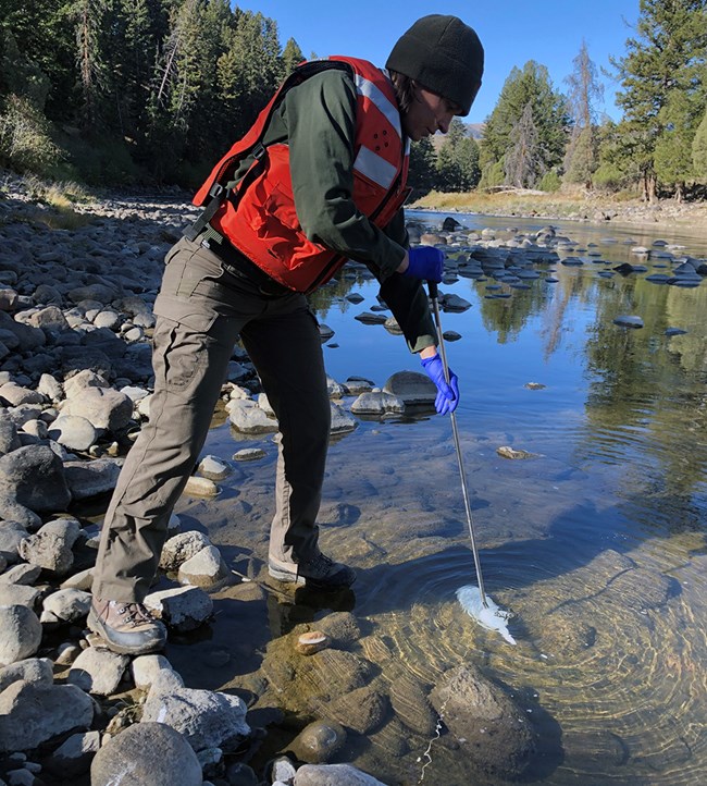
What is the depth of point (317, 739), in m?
2.578
